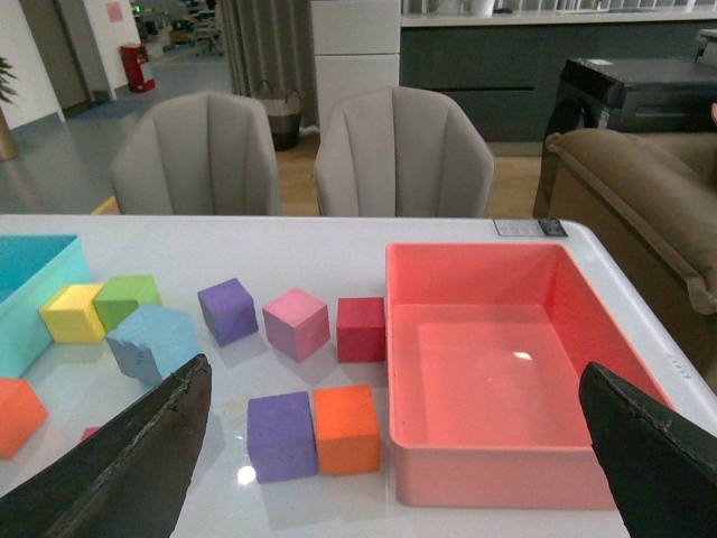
With the camera held level facing north, which way from centre lies the pink bin at (505,472), east or west?
A: east
B: west
-> A
Which half of the photo would a careless crop have to discard to lose the pink bin at (505,472), right or left?
A: right
B: left
-> A
